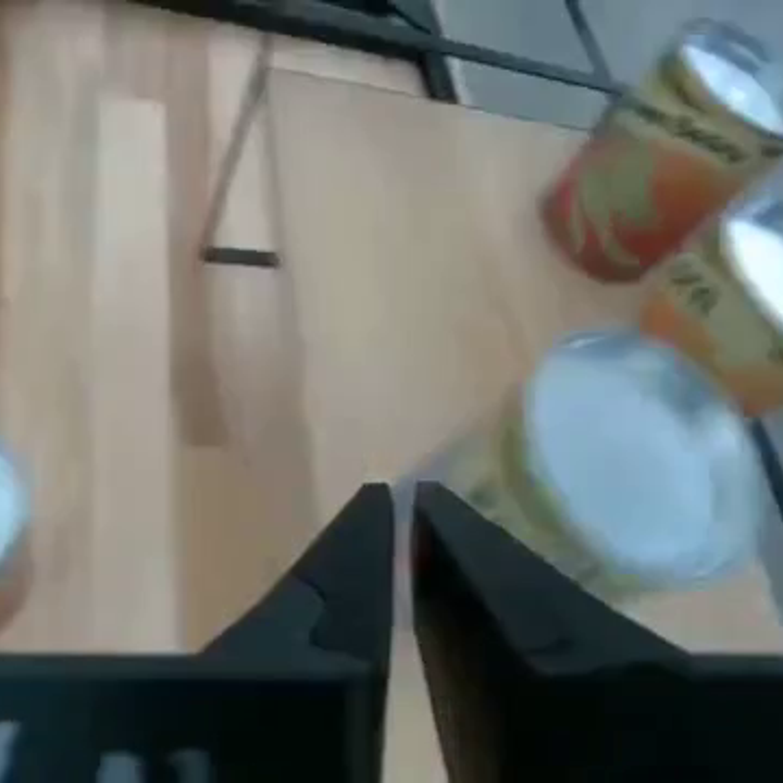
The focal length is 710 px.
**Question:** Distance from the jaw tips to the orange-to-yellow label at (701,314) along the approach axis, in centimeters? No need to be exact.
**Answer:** approximately 14 centimeters

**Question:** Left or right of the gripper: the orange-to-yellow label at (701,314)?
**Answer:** right

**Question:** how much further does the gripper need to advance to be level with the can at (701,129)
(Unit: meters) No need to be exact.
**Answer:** approximately 0.20 meters

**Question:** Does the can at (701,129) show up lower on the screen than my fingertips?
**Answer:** no

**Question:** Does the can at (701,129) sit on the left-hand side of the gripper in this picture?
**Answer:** no

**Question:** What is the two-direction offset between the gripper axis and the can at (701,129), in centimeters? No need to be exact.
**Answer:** 13 centimeters right and 6 centimeters up

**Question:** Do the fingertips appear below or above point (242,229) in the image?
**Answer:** below

